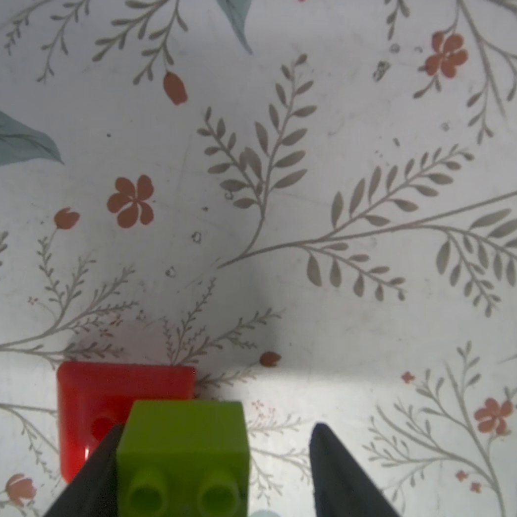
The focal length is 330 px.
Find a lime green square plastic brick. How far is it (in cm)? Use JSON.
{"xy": [183, 459], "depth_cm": 7.3}
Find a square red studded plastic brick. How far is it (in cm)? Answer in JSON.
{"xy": [100, 389], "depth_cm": 10.7}
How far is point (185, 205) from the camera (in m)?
0.112
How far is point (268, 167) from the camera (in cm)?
11.0
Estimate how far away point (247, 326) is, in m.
0.116
